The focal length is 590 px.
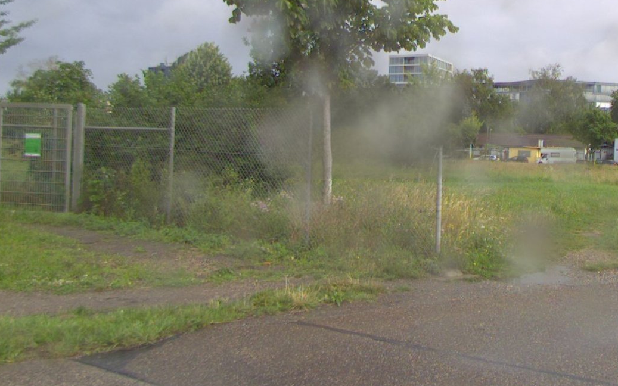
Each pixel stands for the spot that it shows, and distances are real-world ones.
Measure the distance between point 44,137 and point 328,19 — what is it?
6.88 metres

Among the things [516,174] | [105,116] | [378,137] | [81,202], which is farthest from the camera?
[516,174]

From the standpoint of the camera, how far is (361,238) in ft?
28.1

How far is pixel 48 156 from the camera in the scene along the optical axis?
12.9 metres

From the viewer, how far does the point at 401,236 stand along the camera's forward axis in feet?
24.9

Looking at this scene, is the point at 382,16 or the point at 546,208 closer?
the point at 382,16

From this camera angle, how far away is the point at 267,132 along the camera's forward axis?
13.5 metres

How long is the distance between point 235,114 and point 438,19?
14.4ft

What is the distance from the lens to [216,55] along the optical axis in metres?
42.8

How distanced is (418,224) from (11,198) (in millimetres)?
9038

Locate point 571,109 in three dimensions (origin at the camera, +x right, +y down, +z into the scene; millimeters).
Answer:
(30526, -9222, 64705)

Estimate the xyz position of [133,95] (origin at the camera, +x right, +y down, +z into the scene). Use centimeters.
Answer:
(-357, -196, 1260)

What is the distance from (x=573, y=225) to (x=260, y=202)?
6.15m

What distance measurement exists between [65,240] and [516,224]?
274 inches

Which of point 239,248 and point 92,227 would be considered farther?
point 92,227

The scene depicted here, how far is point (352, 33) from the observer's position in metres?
10.2

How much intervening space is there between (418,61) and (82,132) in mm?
28425

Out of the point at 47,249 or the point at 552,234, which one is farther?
the point at 552,234

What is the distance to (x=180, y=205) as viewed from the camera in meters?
10.1

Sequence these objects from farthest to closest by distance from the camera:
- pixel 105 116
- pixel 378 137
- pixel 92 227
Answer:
1. pixel 105 116
2. pixel 92 227
3. pixel 378 137

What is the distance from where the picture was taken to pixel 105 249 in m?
8.57

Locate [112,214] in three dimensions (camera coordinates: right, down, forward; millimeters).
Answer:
(-3408, 350, 10977)

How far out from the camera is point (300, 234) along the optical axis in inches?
333
